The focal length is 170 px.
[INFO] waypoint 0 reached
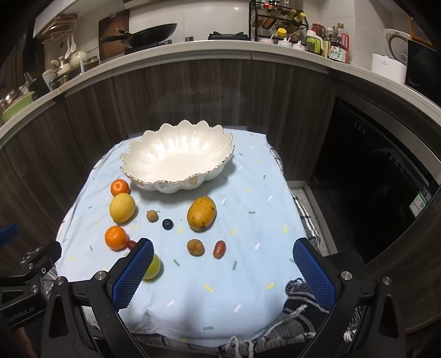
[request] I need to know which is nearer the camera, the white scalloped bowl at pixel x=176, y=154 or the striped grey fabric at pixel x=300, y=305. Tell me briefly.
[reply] The striped grey fabric is the nearer one.
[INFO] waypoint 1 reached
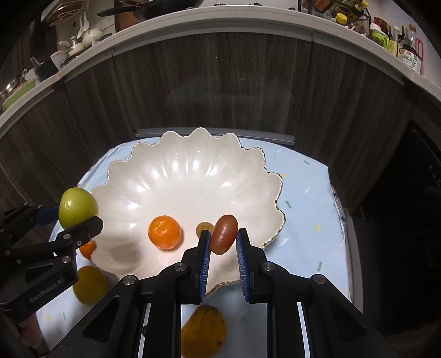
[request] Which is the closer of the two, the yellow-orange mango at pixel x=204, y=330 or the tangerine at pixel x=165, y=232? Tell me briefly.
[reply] The yellow-orange mango is nearer the lens.
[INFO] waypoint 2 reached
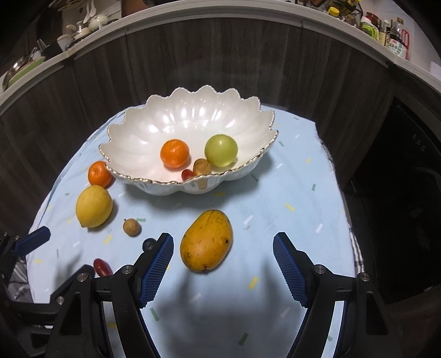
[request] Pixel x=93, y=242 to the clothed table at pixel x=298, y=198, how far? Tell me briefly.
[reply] About 29.7 cm, straight-line.
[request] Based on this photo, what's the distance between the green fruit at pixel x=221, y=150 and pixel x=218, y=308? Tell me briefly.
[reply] My estimate is 19.4 cm.
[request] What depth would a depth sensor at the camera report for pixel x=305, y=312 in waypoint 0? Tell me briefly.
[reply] Approximately 14.6 cm.
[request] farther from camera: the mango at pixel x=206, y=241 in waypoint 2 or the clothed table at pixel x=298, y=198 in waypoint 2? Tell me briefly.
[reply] My answer is the clothed table.
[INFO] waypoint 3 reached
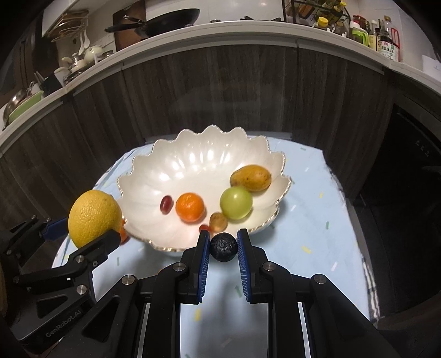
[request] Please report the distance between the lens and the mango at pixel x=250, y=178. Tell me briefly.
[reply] It's roughly 26.3 cm from the lens.
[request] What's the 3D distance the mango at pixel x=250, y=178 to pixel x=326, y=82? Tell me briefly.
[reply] About 45.4 cm, straight-line.
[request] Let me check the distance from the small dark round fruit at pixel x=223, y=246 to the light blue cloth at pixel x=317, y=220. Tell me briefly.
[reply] About 19.7 cm, straight-line.
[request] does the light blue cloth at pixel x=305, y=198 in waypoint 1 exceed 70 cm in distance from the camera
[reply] no
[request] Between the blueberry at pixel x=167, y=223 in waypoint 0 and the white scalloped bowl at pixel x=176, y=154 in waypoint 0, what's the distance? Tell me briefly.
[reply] Roughly 24.8 cm in a straight line.
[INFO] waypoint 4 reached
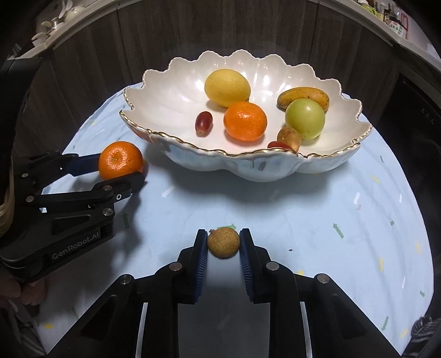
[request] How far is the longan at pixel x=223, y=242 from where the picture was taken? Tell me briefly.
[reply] The depth is 11.0 cm.
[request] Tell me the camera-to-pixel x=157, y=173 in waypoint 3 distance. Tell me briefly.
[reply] I'd say 33.2 cm.
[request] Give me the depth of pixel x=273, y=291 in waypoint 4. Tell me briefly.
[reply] 6.4 cm.
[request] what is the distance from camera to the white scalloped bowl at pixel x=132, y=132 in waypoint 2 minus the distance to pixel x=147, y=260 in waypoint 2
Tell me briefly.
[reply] It's 20.2 cm deeper.
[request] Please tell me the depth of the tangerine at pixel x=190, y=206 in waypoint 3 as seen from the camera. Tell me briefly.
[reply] About 24.5 cm.
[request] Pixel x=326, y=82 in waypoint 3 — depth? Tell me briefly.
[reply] Roughly 38.9 cm from the viewpoint.
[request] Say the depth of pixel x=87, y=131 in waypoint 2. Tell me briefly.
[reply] Around 66.7 cm.
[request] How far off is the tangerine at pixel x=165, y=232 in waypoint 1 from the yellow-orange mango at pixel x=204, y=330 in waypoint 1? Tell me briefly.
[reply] roughly 13.0 cm
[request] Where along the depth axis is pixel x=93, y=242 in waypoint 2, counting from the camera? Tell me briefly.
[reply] About 17.9 cm from the camera.
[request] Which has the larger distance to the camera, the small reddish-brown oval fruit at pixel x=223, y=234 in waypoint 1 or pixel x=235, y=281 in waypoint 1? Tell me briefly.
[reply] The farther one is pixel x=235, y=281 in waypoint 1.
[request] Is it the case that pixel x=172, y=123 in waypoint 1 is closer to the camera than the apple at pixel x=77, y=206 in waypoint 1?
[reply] no
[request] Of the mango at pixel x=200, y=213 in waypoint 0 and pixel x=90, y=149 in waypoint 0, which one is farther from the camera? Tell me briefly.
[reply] Farther: pixel x=90, y=149 in waypoint 0
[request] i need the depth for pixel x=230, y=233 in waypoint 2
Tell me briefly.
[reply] Its depth is about 17.6 cm.
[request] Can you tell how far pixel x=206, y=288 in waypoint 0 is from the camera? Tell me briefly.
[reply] That's 22.2 cm.
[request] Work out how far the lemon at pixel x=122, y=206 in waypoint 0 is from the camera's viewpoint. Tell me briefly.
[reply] The camera is 28.7 cm from the lemon at pixel x=122, y=206 in waypoint 0.
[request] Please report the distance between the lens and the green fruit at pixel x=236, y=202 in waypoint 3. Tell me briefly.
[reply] That's 23.4 cm.
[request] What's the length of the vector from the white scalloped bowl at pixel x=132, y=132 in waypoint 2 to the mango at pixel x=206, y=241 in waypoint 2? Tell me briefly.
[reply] The distance is about 25.9 cm.
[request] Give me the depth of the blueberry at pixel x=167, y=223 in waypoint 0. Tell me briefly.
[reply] The depth is 29.9 cm.
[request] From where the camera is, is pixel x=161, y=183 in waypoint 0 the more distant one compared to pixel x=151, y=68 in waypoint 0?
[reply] no
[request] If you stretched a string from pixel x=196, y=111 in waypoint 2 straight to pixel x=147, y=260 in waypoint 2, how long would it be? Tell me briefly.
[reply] Approximately 33.1 cm.
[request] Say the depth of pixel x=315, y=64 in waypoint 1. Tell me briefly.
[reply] Looks like 30.4 cm.
